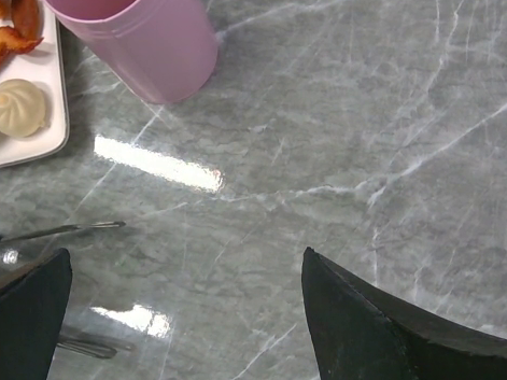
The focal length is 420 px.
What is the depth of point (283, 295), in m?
0.38
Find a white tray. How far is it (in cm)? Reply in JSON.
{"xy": [38, 67], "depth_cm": 45.5}
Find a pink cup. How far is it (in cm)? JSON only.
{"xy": [145, 13], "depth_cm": 28.4}
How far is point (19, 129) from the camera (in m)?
0.43
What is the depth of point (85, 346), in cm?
42.0
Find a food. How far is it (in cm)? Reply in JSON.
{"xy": [16, 101], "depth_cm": 41.9}
